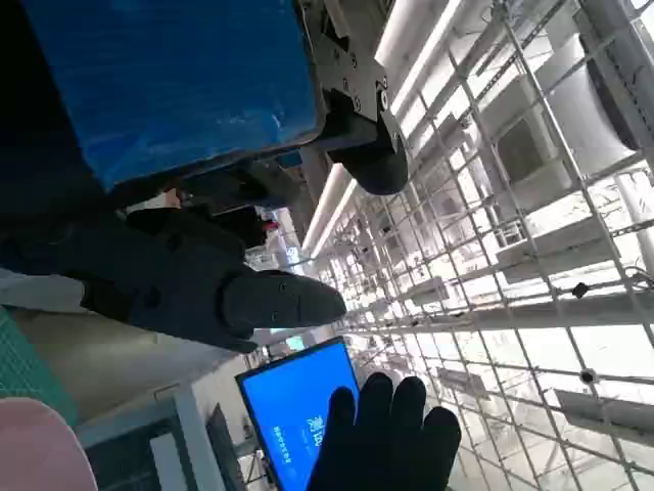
Prompt: How far back from the lens is the bowl @ [36, 450]? Use a full sentence.
Response: The camera sees the bowl @ [36, 450] at a depth of 0.29 m.

Prompt: Which has the lower depth value, the spot at pixel [502, 311] or the spot at pixel [609, 196]? Use a full sentence.
Response: Between the spot at pixel [502, 311] and the spot at pixel [609, 196], the one more in the foreground is the spot at pixel [609, 196].

Prompt: How far is the spot at pixel [503, 316] from me, looking through this camera? Use a full sentence.
Response: The distance between the camera and the spot at pixel [503, 316] comes out to 3.55 m.

Prompt: From where this photo was taken, how far away is the spot at pixel [474, 184]? Use a full sentence.
Response: The image puts the spot at pixel [474, 184] at a depth of 3.43 m.

